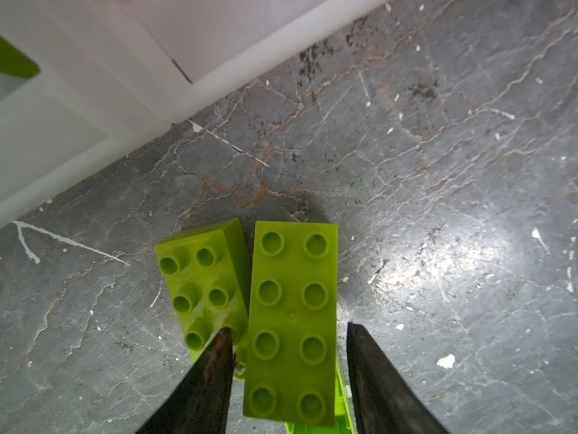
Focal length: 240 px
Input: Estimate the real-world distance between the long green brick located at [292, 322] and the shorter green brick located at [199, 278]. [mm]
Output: 41 mm.
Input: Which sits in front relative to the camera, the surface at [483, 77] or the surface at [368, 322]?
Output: The surface at [483, 77].
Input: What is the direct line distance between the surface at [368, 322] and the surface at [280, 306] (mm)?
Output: 53 mm.
